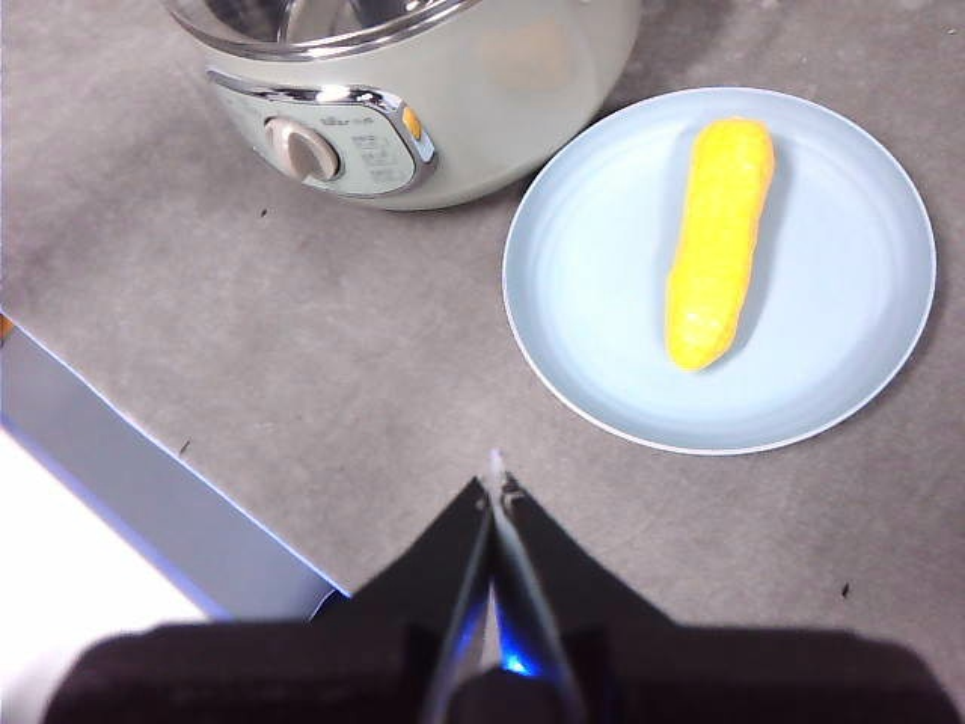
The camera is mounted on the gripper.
### Assuming grippers parked at each side edge of the image and the closer one picks things up, will the right gripper pick up the yellow corn?
yes

### Which way should a virtual pan shift the view, right or left, so that the yellow corn drifts toward the edge?
left

